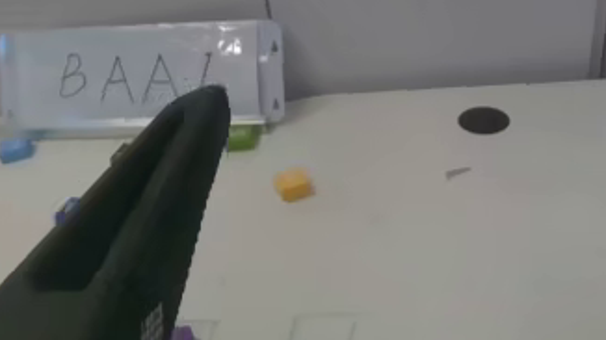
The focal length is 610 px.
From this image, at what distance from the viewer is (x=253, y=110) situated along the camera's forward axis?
0.722 metres

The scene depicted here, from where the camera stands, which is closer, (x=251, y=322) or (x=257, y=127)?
(x=251, y=322)

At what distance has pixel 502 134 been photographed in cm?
64.9

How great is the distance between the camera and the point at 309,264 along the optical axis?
534 mm

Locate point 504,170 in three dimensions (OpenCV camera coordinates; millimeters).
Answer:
(207, 0, 596)

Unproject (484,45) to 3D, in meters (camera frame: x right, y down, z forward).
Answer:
(0.228, -0.156, 0.727)

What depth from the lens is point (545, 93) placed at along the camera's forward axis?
704 mm

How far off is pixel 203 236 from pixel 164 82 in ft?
0.771

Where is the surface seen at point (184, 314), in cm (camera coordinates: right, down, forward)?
(-9.2, 11.6, 51.3)

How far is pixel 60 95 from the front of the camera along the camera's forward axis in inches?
30.35

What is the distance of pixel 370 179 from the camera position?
2.031 feet

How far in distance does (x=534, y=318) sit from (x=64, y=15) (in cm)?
63.0

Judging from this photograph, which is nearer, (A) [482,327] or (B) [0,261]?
(A) [482,327]

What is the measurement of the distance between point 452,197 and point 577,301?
0.527 ft

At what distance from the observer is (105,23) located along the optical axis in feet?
2.495

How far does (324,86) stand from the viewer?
0.781 metres

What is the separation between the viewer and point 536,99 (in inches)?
27.42

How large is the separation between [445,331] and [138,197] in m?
0.398

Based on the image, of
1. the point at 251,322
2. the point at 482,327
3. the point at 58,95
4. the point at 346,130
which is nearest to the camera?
the point at 482,327

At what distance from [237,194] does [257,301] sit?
0.151 metres

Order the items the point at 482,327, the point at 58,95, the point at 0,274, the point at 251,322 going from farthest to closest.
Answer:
the point at 58,95 > the point at 0,274 > the point at 251,322 > the point at 482,327

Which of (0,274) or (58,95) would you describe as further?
(58,95)

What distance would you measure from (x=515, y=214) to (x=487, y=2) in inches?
11.41
